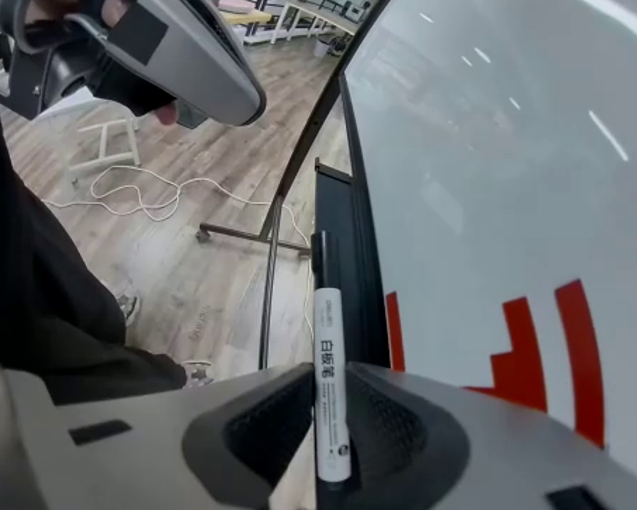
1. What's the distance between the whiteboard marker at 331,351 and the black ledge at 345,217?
~4.5 inches
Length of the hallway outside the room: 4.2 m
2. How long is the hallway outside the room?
The hallway outside the room is 4.2 m long.
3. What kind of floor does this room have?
The room has a light, wood-look plank floor.
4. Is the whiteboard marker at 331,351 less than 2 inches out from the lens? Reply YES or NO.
NO
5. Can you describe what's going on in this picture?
A gripper with dark padded fingers is at a white marker beside a whiteboard with red markings, while a person in dark trousers stands to the left with another grey device above.
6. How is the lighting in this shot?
Bright indoor light, with reflections on the board
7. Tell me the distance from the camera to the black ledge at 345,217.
~7.2 inches
